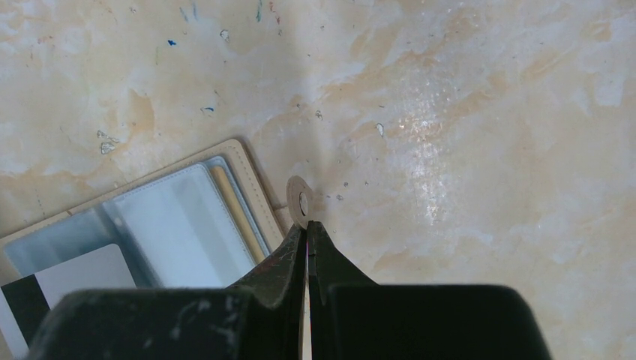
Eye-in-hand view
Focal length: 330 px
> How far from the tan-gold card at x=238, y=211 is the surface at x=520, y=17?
16.0 cm
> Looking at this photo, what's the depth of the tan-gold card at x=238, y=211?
17.0 cm
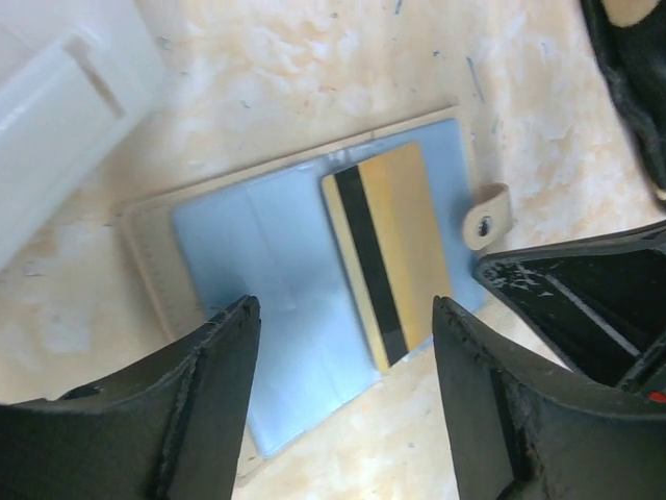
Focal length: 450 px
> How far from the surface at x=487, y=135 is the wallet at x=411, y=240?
8.0 cm
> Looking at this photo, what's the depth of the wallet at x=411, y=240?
19.4 cm
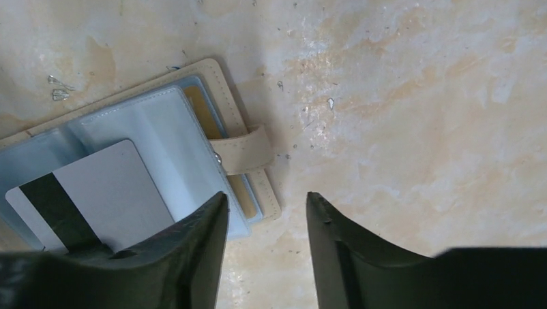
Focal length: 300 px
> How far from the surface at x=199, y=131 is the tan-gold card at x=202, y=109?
1.2 cm
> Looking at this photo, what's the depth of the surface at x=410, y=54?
15.7 cm
